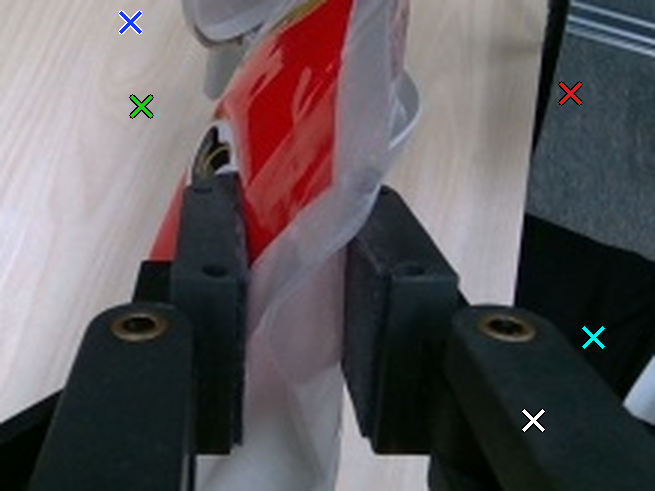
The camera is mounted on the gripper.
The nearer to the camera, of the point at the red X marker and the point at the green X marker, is the point at the green X marker.
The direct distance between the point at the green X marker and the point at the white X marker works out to 360 millimetres.
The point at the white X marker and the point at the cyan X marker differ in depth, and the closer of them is the point at the white X marker.
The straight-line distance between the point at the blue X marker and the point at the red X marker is 1018 millimetres.
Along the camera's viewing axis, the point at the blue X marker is 406 millimetres out.
